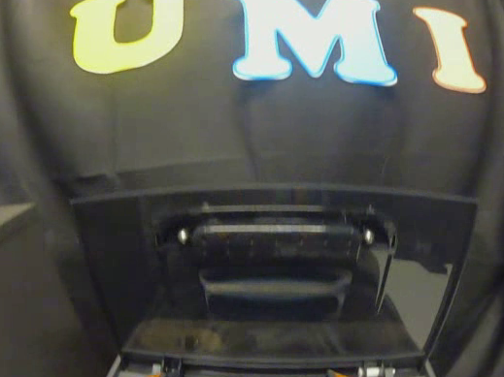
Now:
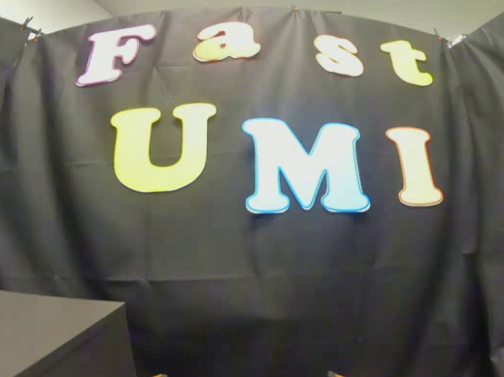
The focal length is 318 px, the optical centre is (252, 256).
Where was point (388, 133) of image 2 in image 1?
[416, 11]
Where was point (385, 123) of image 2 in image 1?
[411, 2]
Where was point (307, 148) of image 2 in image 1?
[313, 12]
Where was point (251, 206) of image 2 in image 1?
[240, 72]
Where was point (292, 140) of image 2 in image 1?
[293, 3]
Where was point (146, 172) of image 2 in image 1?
[110, 51]
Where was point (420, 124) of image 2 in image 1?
[453, 10]
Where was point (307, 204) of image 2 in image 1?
[315, 71]
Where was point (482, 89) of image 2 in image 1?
out of view
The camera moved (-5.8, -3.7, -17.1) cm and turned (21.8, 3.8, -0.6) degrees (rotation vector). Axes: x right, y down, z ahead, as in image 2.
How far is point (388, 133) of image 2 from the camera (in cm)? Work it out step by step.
Match in image 1: (416, 11)
Lens distortion: too large to triangulate
Depth ≈ 85.3 cm
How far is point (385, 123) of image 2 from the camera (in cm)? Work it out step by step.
Match in image 1: (411, 2)
Lens distortion: too large to triangulate
Depth ≈ 85.5 cm
